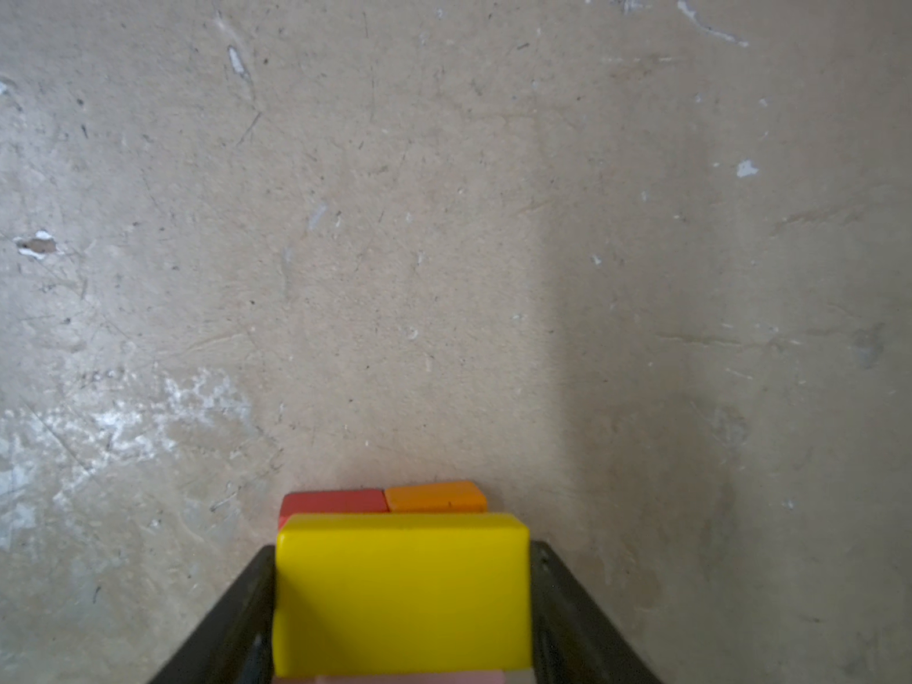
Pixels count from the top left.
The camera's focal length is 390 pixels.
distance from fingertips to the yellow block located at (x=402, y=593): 0.9 cm
